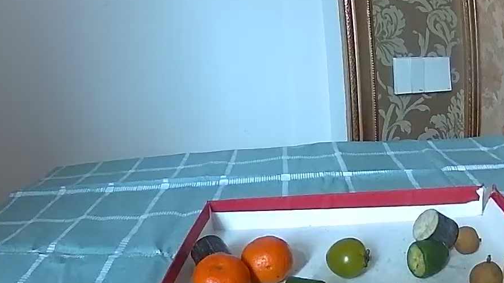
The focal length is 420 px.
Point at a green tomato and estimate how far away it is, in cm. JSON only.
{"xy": [346, 257], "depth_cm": 33.6}
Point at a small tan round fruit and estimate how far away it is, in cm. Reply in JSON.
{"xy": [466, 241], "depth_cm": 35.0}
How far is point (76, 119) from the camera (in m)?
0.92
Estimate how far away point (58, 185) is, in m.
0.68
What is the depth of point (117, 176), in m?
0.69
